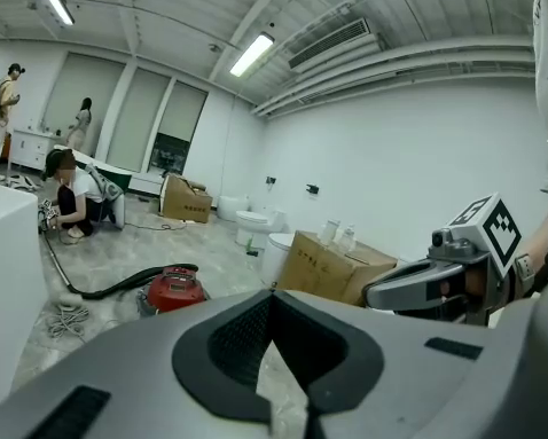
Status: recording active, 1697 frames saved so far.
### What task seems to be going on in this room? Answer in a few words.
Possibly cleaning the room

### Check whether the spot at (242, 135) lies at a greater depth than the spot at (135, 310).
yes

### Estimate the distance from the camera to the spot at (174, 289). Tell me briefly.
Approximately 0.57 m.

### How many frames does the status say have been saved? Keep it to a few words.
1697 frames

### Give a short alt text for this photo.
Wide-angle view of people in a white room

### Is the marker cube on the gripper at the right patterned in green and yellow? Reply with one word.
Black-and-white

